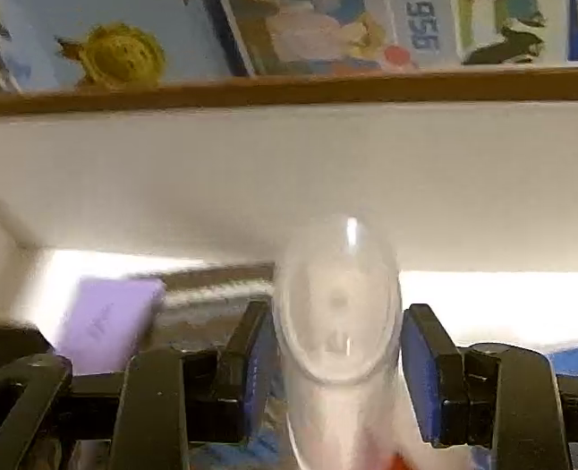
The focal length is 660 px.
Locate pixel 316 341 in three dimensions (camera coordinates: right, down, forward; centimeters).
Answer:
(0.5, 2.2, 13.5)

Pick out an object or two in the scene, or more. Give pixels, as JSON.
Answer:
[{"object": "clear plastic cup", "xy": [340, 328]}]

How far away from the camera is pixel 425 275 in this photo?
0.957 feet

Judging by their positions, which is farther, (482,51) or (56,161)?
(482,51)

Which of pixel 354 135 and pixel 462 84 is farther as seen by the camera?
pixel 354 135

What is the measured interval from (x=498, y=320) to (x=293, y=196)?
0.101m

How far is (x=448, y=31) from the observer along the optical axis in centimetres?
33.6

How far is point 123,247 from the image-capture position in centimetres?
33.5

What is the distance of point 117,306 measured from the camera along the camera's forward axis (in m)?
0.296

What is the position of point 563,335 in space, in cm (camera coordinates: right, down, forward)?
(11.2, 4.4, 25.9)

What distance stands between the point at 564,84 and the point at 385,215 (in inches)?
3.69

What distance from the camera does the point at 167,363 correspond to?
0.092m

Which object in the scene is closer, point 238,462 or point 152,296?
point 238,462

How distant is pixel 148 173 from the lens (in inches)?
10.84

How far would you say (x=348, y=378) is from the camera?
0.132 metres

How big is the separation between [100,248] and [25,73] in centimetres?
10.6

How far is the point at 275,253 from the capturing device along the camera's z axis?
30.5cm

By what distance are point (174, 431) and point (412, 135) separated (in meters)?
0.166
